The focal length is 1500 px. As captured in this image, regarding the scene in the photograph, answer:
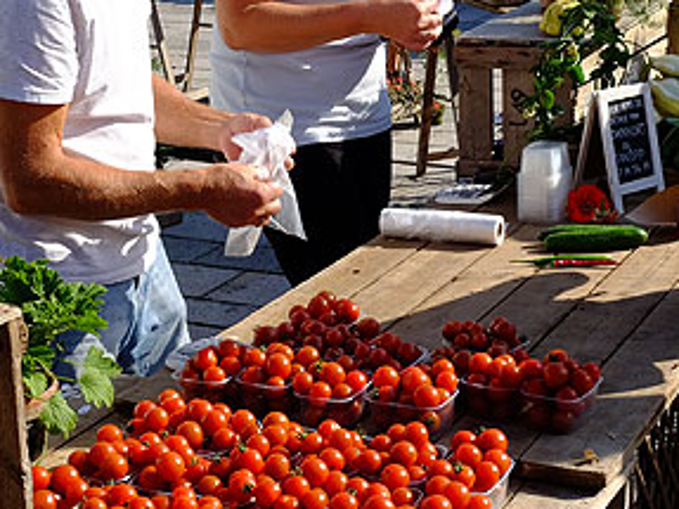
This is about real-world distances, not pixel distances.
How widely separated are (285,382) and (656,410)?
706 millimetres

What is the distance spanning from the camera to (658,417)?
292 centimetres

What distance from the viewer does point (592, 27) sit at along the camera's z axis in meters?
4.48

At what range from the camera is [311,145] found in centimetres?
376

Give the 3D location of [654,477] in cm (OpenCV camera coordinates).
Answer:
(67, 48, 319)

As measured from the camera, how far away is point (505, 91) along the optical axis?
182 inches

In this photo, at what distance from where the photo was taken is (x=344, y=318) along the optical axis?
3059 millimetres

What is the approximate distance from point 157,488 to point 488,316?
1131 mm

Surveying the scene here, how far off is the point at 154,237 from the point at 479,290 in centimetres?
76

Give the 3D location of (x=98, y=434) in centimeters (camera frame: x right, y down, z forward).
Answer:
(-41, 30, 263)

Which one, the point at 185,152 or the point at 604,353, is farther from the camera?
the point at 185,152

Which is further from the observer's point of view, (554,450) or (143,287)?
(143,287)

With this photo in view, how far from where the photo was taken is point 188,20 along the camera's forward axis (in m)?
12.2

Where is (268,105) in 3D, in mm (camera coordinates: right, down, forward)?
(-175, -371, 3754)

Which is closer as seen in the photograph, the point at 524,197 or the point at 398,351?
the point at 398,351

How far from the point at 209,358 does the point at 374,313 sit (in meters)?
0.63

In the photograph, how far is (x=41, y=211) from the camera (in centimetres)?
284

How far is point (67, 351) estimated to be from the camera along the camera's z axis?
290cm

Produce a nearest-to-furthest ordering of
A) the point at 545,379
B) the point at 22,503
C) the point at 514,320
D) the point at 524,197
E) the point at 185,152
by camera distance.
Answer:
the point at 22,503 < the point at 545,379 < the point at 514,320 < the point at 524,197 < the point at 185,152

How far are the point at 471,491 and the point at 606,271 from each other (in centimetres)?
136

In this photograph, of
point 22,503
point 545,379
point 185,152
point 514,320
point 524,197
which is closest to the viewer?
point 22,503

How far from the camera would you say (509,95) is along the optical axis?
453cm

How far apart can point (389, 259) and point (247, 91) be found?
55cm
